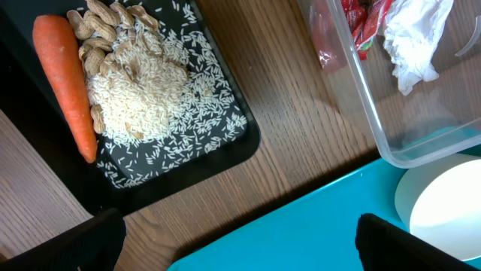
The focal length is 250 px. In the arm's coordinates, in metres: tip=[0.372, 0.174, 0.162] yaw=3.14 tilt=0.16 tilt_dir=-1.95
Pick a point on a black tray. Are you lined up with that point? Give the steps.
Black tray: at (234, 143)
Going straight down, the gripper lands at: (231, 120)
Gap right in the image ≈ 0.002 m
Gap up in the image ≈ -0.025 m
Image right, in the arm's axes = (cos(yaw), sin(yaw)) = (cos(3.14), sin(3.14)) = (-1.000, 0.002)
Image up, in the arm's axes = (-sin(yaw), cos(yaw)) = (-0.002, -1.000)
Move = gap right × image right + gap up × image up = 0.002 × (-1.000, 0.002) + (-0.025) × (-0.002, -1.000) = (-0.002, 0.025) m
Goal = tip + move = (0.372, 0.174) + (-0.002, 0.025) = (0.370, 0.199) m
Distance to move = √((-0.002)² + 0.025²) = 0.025 m
Lined up (within 0.02 m)? 0.025 ≥ 0.02, so no
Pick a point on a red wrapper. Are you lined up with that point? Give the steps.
Red wrapper: at (359, 22)
Going straight down, the gripper lands at: (231, 120)
Gap right in the image ≈ 0.109 m
Gap up in the image ≈ 0.092 m
Image right, in the arm's axes = (cos(yaw), sin(yaw)) = (cos(3.14), sin(3.14)) = (-1.000, 0.002)
Image up, in the arm's axes = (-sin(yaw), cos(yaw)) = (-0.002, -1.000)
Move = gap right × image right + gap up × image up = 0.109 × (-1.000, 0.002) + 0.092 × (-0.002, -1.000) = (-0.109, -0.092) m
Goal = tip + move = (0.372, 0.174) + (-0.109, -0.092) = (0.263, 0.082) m
Distance to move = √((-0.109)² + (-0.092)²) = 0.143 m
Lined up (within 0.02 m)? 0.143 ≥ 0.02, so no
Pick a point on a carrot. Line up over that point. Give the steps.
Carrot: at (67, 83)
Going straight down, the gripper lands at: (231, 120)
Gap right in the image ≈ -0.144 m
Gap up in the image ≈ 0.040 m
Image right, in the arm's axes = (cos(yaw), sin(yaw)) = (cos(3.14), sin(3.14)) = (-1.000, 0.002)
Image up, in the arm's axes = (-sin(yaw), cos(yaw)) = (-0.002, -1.000)
Move = gap right × image right + gap up × image up = -0.144 × (-1.000, 0.002) + 0.040 × (-0.002, -1.000) = (0.144, -0.040) m
Goal = tip + move = (0.372, 0.174) + (0.144, -0.040) = (0.516, 0.134) m
Distance to move = √(0.144² + (-0.040)²) = 0.149 m
Lined up to begin with (within 0.02 m)? 0.149 ≥ 0.02, so no
